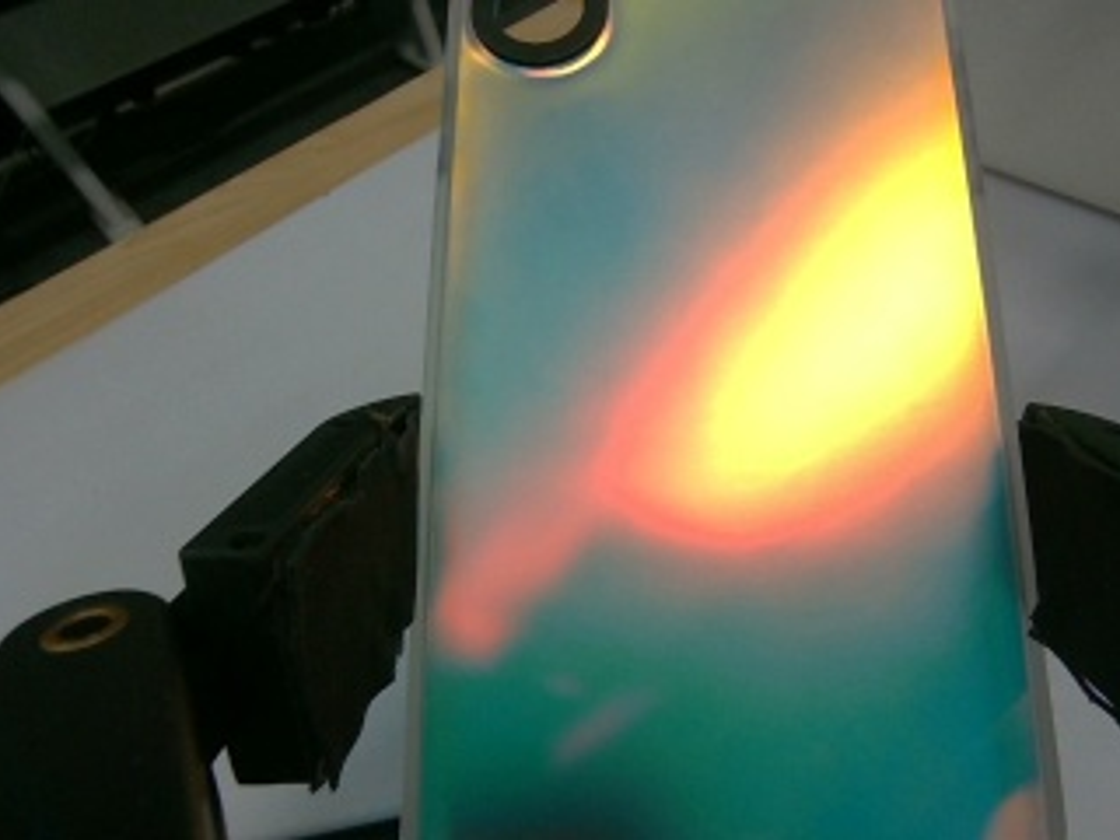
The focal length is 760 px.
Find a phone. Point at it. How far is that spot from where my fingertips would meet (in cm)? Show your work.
Where the fingertips would meet: pixel (712, 471), depth ≈ 11.4 cm
Phone: pixel (726, 656), depth ≈ 8.5 cm
Forward = object depth − fingertip depth = 8.5 − 11.4 = -2.9 cm
Right of the fingertips ≈ -0.1 cm
Down from the fingertips ≈ 1.9 cm
Straight-line distance = √(forward² + right² + down²) = √((-2.9)² + (-0.1)² + 1.9²) = 3.5 cm
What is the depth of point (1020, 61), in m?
0.275
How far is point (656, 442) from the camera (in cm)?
8.9
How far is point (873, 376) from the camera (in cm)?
8.9
